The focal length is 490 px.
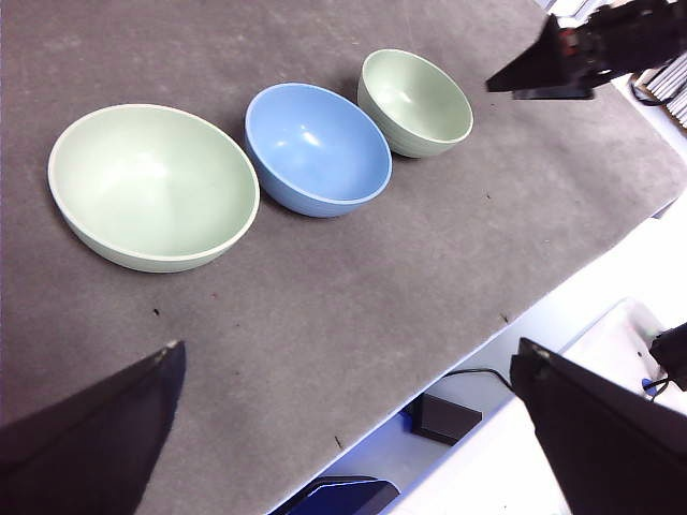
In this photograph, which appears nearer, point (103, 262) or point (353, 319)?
point (103, 262)

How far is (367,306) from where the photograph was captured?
42.6 cm

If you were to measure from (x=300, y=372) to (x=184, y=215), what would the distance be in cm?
15.6

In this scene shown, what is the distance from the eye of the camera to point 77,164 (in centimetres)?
34.3

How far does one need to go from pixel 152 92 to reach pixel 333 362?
0.299m

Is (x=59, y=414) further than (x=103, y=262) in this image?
No

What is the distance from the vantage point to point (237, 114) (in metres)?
0.486

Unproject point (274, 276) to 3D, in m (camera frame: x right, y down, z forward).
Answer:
(-0.064, 0.015, 0.404)

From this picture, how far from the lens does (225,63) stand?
1.695 feet

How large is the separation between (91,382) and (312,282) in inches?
7.03

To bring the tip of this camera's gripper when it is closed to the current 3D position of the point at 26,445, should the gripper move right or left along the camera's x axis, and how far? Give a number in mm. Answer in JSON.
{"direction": "left", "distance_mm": 43}

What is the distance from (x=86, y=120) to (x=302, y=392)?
0.806ft

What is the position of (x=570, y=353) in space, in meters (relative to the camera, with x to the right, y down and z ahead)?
(0.219, 0.095, 0.489)

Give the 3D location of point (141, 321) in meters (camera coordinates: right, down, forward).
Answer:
(-0.146, 0.044, 0.341)

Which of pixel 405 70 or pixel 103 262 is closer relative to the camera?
pixel 103 262

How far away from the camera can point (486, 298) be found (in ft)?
1.610

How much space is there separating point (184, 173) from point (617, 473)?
0.389m

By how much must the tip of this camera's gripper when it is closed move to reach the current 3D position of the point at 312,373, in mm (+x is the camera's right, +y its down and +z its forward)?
(-30, 59, 249)

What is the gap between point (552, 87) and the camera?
1.517 ft

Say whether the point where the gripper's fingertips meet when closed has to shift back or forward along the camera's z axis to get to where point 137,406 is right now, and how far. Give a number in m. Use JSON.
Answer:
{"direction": "back", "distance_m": 0.038}

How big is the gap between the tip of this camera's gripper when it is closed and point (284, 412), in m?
0.243

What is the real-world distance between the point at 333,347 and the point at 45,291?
206mm

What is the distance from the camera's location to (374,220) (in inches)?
19.12

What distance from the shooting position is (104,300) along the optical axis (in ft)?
1.110

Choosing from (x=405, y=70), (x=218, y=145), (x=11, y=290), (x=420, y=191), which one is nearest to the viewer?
(x=11, y=290)

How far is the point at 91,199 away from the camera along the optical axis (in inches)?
14.06

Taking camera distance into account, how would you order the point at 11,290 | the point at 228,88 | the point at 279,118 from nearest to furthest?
the point at 11,290 < the point at 279,118 < the point at 228,88
